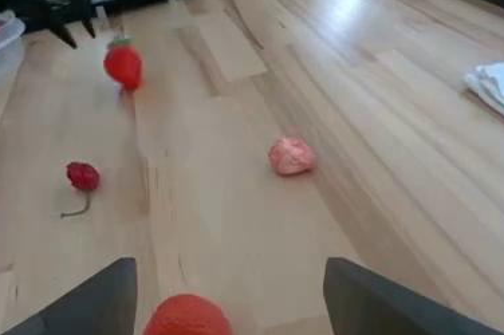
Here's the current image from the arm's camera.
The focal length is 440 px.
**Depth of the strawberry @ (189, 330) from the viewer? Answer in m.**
0.187m

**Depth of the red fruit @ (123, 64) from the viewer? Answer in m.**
0.420m

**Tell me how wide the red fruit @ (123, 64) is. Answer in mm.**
36mm

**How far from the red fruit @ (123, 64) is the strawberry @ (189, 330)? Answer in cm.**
30.5cm

